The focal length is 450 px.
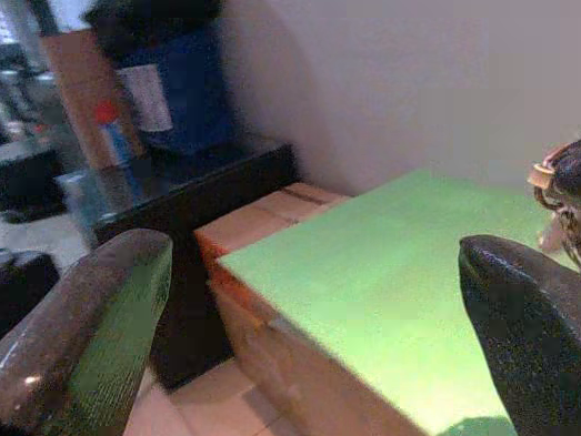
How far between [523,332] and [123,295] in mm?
67

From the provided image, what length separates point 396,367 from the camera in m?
0.444

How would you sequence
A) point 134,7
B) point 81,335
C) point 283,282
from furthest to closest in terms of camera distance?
1. point 134,7
2. point 283,282
3. point 81,335

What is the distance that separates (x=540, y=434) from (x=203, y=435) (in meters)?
1.028

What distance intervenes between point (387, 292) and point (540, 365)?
1.616 ft

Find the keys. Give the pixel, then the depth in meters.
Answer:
[569, 237], 0.232 meters

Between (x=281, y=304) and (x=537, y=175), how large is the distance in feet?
1.339

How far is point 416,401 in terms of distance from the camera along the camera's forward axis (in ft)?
1.325

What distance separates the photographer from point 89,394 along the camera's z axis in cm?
6.5

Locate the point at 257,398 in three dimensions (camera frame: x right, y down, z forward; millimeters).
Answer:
(-78, 417, 1034)

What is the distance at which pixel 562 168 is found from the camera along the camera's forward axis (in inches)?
7.09

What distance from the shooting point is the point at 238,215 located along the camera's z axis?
1002 mm

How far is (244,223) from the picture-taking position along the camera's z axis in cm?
96.3

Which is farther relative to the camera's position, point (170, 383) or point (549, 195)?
point (170, 383)

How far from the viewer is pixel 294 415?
930 millimetres

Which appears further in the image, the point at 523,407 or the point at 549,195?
the point at 549,195

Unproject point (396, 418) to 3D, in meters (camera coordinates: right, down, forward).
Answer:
(0.096, 0.184, 0.414)

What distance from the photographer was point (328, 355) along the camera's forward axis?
0.480m
